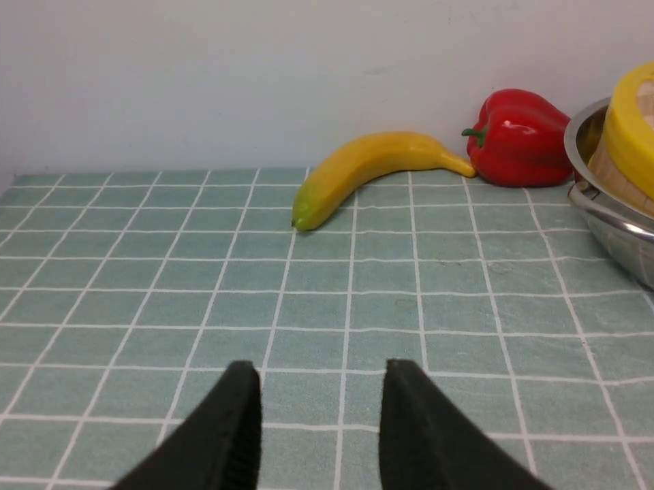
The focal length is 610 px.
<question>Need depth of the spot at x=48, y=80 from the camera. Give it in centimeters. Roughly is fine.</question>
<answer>roughly 55 cm</answer>
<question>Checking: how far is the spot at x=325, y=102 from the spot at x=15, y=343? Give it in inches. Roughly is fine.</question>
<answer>roughly 13 in</answer>
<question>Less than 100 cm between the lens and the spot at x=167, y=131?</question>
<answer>yes</answer>
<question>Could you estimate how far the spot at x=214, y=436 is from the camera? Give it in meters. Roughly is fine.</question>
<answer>roughly 0.09 m</answer>
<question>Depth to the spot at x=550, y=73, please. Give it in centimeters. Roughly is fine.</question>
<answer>roughly 54 cm</answer>
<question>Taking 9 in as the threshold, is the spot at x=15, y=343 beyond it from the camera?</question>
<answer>yes</answer>
